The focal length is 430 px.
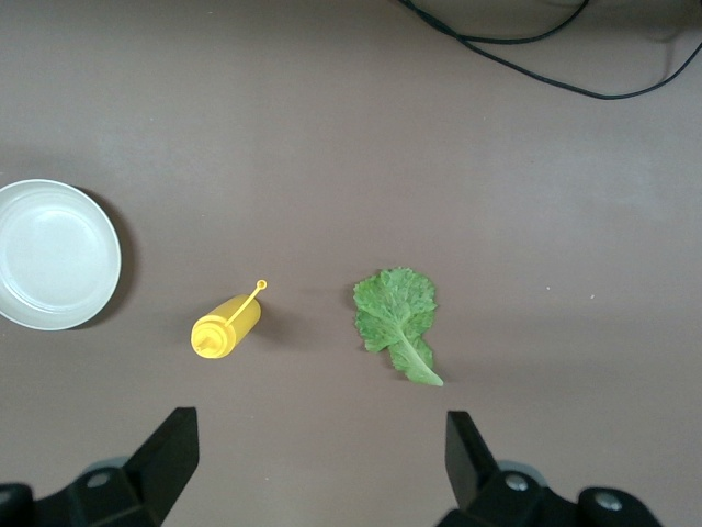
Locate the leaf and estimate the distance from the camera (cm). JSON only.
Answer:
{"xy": [397, 318], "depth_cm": 56.9}

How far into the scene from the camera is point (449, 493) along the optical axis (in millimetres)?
625

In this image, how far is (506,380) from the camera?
606 mm

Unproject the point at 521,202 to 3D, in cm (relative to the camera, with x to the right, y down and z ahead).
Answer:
(22.9, -8.6, 57.8)

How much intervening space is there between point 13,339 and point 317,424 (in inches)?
17.42

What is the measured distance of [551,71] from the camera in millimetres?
558

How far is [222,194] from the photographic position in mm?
570

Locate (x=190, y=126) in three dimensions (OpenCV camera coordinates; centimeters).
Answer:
(-21.7, -18.3, 55.9)

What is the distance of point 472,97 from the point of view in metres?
0.560

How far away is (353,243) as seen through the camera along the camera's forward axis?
58.1 centimetres

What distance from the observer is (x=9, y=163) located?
56.1 centimetres

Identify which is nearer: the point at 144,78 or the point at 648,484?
the point at 144,78

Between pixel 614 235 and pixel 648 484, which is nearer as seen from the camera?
pixel 614 235

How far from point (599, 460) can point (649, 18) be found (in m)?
0.617

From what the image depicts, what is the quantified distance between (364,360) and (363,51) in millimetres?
417

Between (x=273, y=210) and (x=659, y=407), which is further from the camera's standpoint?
(x=659, y=407)

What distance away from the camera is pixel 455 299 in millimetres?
592

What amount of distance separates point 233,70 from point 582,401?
0.669 metres
